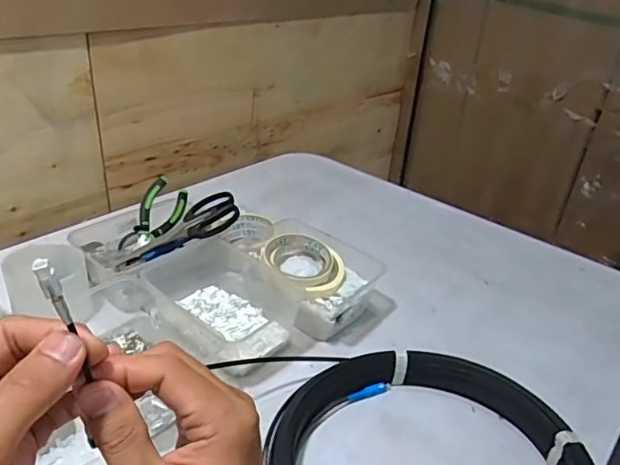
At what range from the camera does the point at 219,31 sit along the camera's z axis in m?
1.04

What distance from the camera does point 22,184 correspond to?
2.845 ft

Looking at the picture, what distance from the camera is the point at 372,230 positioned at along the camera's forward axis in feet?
2.90

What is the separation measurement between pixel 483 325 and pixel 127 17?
0.73 meters

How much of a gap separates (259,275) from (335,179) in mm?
404

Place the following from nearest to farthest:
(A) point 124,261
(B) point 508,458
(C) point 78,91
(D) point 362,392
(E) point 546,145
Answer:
(B) point 508,458 < (D) point 362,392 < (A) point 124,261 < (C) point 78,91 < (E) point 546,145

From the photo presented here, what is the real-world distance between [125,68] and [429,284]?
2.034 feet

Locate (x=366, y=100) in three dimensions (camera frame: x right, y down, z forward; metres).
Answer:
(0.157, -0.363, 1.528)

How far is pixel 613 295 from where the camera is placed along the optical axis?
2.368 ft

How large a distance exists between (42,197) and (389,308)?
1.978 feet

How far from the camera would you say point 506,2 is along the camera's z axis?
1351mm

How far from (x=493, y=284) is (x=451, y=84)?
0.90 meters

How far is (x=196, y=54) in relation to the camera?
103.2 cm

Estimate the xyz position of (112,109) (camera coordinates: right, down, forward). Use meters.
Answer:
(-0.337, -0.208, 0.946)

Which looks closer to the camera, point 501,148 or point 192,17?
point 192,17

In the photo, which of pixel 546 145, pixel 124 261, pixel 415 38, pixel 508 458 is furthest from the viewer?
pixel 415 38

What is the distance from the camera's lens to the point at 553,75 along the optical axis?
4.362 feet

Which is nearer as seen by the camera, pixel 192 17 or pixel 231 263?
pixel 231 263

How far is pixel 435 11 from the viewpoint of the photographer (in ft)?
4.89

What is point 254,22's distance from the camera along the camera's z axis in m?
1.10

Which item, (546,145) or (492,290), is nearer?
(492,290)

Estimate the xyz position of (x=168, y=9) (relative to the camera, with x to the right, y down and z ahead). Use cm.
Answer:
(-24.1, -38.0, 95.8)

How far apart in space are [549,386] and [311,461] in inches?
11.69
